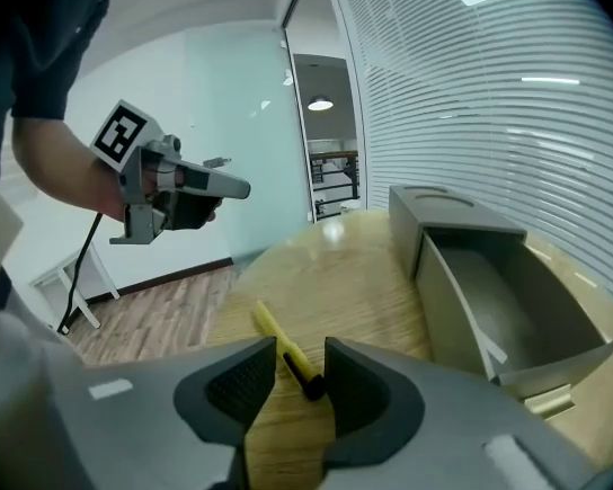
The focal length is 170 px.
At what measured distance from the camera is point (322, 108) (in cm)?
296.7

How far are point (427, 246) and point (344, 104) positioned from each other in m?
4.107

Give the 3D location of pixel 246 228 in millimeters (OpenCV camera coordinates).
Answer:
(-606, -174, 1653)

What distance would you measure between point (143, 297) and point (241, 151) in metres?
1.904

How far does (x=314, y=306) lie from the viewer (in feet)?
0.499

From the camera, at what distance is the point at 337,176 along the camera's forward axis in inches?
85.54

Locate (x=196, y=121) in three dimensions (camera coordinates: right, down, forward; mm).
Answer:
(-937, -1093, 1140)

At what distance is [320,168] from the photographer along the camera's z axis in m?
2.047

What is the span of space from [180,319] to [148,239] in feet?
4.741

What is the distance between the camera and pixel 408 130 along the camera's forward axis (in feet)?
1.672

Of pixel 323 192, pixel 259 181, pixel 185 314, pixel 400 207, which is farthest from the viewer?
pixel 323 192

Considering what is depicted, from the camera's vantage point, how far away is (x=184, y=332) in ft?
3.332

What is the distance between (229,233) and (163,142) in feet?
5.138

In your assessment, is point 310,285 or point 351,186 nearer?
point 310,285

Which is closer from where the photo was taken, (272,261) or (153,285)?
(272,261)

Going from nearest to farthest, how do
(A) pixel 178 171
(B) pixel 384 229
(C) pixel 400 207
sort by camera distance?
1. (A) pixel 178 171
2. (C) pixel 400 207
3. (B) pixel 384 229

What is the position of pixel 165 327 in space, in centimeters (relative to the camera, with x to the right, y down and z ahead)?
(-116.7, 66.9, 105.8)

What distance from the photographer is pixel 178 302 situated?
133.0cm

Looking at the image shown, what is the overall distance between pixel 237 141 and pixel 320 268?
161.5 centimetres

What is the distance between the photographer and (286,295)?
0.567 ft

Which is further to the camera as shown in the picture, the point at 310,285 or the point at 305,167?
the point at 305,167

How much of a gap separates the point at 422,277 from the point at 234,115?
177.8cm

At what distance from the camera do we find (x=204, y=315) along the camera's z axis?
3.838ft
